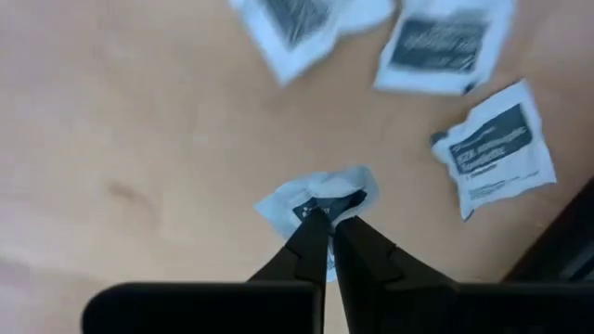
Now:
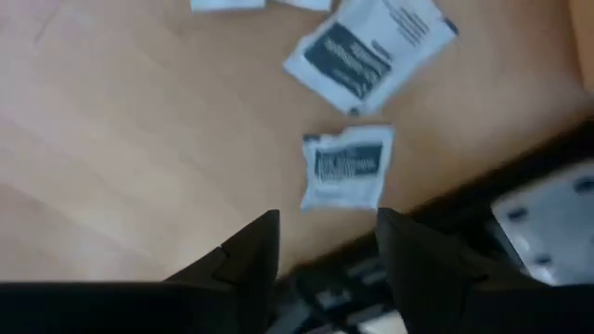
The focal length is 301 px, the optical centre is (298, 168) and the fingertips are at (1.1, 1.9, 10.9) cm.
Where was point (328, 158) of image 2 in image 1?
[467, 149]
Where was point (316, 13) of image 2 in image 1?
[384, 23]
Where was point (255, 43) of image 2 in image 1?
[341, 82]
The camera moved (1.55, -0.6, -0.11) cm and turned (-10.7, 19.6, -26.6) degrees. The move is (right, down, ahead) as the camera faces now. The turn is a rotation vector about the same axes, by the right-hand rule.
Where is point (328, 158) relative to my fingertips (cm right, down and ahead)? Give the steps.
Match in image 1: (467, 149)
Lens distortion: small
Corrected for the turn = (467, 149) rotated by (10.7, -19.6, 26.6) degrees = (357, 146)
Parallax in x = 357 - 328 = 29 px
Pixels from centre = 357 - 298 = 59 px
Depth = (focal length × move right - pixels from centre × move ahead) / parallax = (301 × 1.55 - 59 × (-0.11)) / 29 = (466.55 - (-6.49)) / 29 = 473.04 / 29 = 16.3 cm
Right of the camera = (x - centre x) × depth / focal length = (328 - 298) × 16.3 / 301 = 1.6 cm
Down from the camera = (y - centre y) × depth / focal length = (158 - 168) × 16.3 / 301 = -0.5 cm
Offset = (right, down, depth) - fingertips = (1.6, -0.5, 16.3) - (1.1, 1.9, 10.9) = (0.5, -2.4, 5.4) cm
Is that point where the fingertips would close? no
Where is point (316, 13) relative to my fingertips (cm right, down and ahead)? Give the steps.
Match in image 1: (384, 23)
Lens distortion: small
Corrected for the turn = (384, 23) rotated by (10.7, -19.6, 26.6) degrees = (355, -3)
Parallax in x = 355 - 316 = 39 px
Pixels from centre = 355 - 298 = 57 px
Depth = (focal length × move right - pixels from centre × move ahead) / parallax = (301 × 1.55 - 57 × (-0.11)) / 39 = (466.55 - (-6.27)) / 39 = 472.82 / 39 = 12.1 cm
Right of the camera = (x - centre x) × depth / focal length = (316 - 298) × 12.1 / 301 = 0.7 cm
Down from the camera = (y - centre y) × depth / focal length = (13 - 168) × 12.1 / 301 = -6.2 cm
Offset = (right, down, depth) - fingertips = (0.7, -6.2, 12.1) - (1.1, 1.9, 10.9) = (-0.4, -8.1, 1.2) cm
Is that point where the fingertips would close? no
